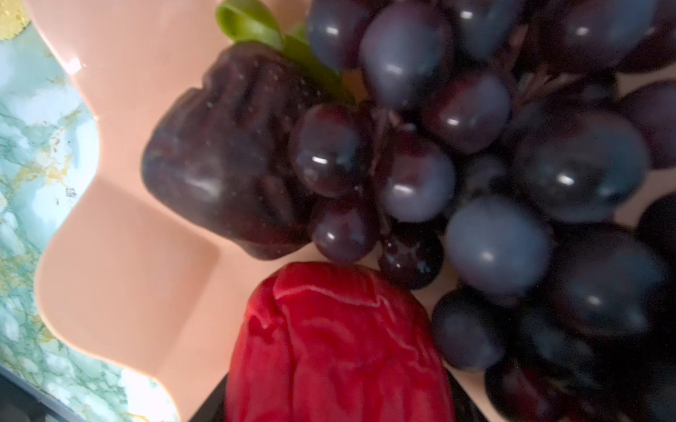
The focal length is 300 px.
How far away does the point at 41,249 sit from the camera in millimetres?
205

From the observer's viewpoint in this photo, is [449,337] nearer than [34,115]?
Yes

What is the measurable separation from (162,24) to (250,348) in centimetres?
9.7

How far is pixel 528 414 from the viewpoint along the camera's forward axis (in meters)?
0.072

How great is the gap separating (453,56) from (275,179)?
0.043 metres

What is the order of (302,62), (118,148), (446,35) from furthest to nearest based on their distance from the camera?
(118,148)
(302,62)
(446,35)

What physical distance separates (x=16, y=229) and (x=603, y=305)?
31.6 centimetres

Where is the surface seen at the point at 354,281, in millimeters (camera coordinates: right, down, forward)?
(5, 19, 84)

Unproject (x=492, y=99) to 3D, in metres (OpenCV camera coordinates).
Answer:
(0.031, -0.021, 0.061)

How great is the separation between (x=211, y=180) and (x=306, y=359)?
43 mm

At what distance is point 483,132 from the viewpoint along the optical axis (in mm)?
62

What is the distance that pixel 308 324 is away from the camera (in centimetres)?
7.4

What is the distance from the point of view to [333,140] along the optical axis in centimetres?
6.1

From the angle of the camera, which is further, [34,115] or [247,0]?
[34,115]

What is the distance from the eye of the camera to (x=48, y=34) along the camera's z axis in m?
0.086

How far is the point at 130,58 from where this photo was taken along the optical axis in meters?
0.096

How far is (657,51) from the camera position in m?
0.062
